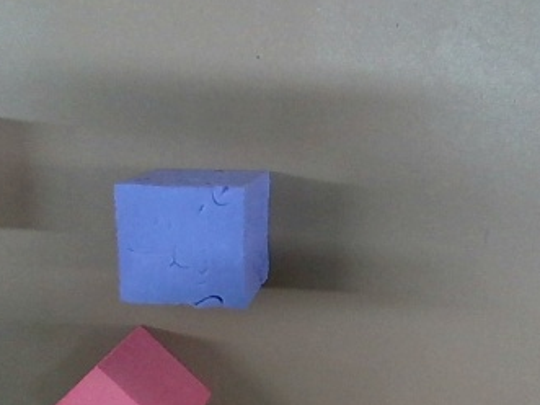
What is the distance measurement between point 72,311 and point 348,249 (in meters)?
0.168

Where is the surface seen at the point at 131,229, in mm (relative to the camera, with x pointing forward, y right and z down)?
(307, -64, 13)

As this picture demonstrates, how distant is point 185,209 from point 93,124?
0.316ft

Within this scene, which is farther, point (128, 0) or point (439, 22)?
point (128, 0)

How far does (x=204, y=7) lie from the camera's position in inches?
13.43

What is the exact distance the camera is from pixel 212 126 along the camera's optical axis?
1.152ft

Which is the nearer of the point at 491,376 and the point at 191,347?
the point at 491,376

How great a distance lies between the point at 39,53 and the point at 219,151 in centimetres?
11.0

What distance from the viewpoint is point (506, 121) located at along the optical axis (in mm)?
323

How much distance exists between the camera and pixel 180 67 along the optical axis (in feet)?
1.145

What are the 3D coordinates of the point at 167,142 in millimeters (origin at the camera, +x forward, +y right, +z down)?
(358, -55, -32)

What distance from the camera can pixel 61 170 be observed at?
37.1 centimetres

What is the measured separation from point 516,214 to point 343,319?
0.113 metres

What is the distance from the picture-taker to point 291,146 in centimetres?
34.6

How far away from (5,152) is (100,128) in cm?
5.8

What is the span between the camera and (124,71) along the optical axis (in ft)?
1.164

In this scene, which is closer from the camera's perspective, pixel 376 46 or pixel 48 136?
pixel 376 46

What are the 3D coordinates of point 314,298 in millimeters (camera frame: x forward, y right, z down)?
(358, 26, 55)

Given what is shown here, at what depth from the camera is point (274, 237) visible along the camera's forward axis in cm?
35.6

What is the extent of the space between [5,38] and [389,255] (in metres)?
0.239

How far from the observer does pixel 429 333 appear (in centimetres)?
35.0

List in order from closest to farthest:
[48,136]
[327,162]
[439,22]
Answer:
[439,22] → [327,162] → [48,136]

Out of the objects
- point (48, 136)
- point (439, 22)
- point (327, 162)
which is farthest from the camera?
point (48, 136)
